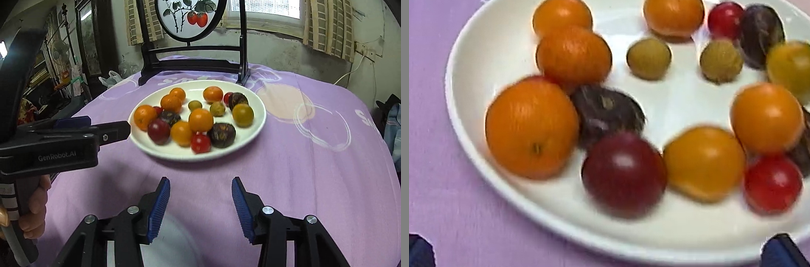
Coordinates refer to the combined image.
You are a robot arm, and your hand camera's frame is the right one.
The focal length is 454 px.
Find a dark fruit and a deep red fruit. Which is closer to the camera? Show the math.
Dark fruit: pixel (609, 111), depth ≈ 23.5 cm
Deep red fruit: pixel (624, 174), depth ≈ 19.6 cm
Compare the depths: 19.6 < 23.5
Closer to the camera: deep red fruit
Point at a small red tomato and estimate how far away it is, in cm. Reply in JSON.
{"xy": [771, 183], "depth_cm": 20.3}
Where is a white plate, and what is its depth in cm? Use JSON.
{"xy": [485, 49], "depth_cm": 27.8}
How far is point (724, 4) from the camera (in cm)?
30.3
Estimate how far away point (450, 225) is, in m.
0.214
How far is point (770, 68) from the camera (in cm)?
26.7
